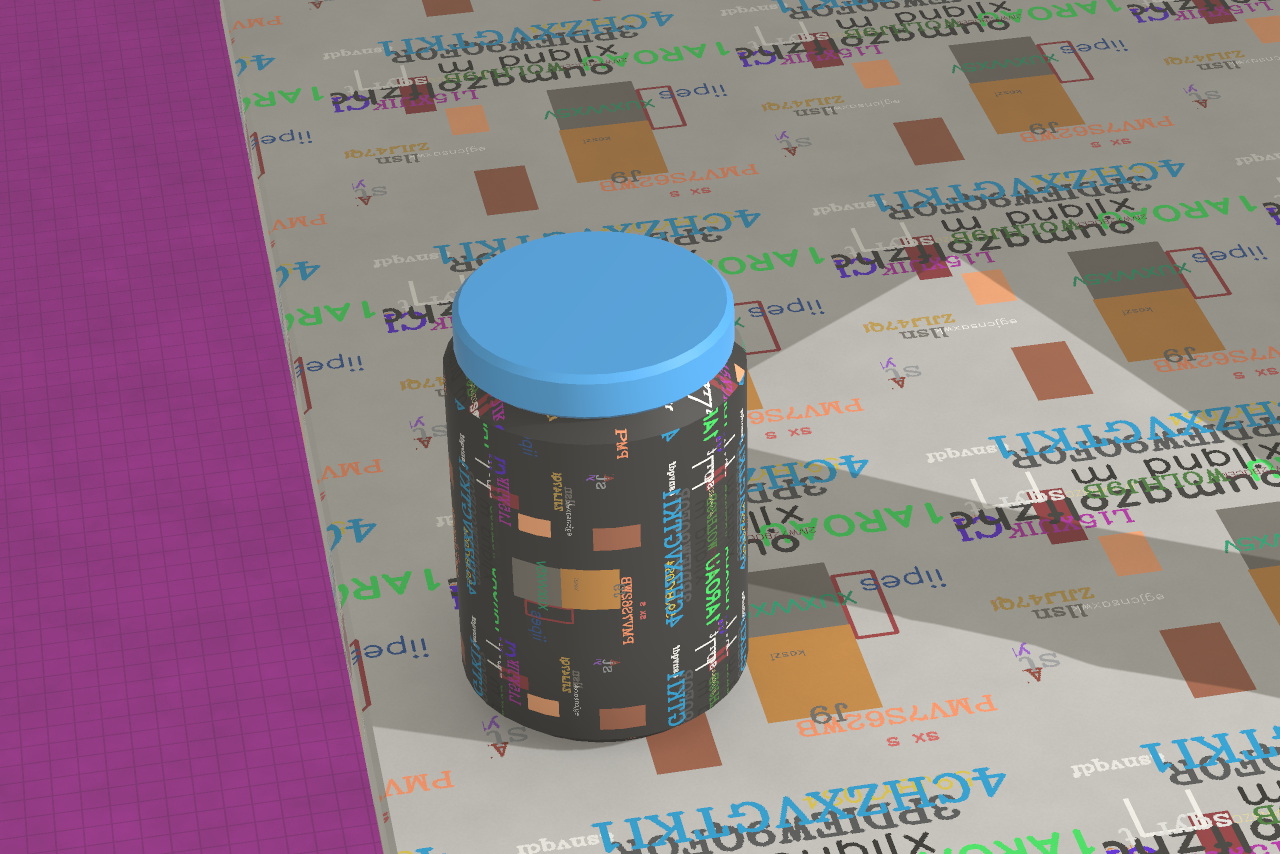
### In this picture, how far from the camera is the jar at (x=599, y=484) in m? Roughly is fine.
Roughly 0.95 meters

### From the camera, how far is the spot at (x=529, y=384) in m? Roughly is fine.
Roughly 0.94 meters

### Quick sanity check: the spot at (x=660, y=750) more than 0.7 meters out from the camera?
Yes

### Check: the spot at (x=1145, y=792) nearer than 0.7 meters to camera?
No

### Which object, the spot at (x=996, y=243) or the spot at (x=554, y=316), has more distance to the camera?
The spot at (x=996, y=243)

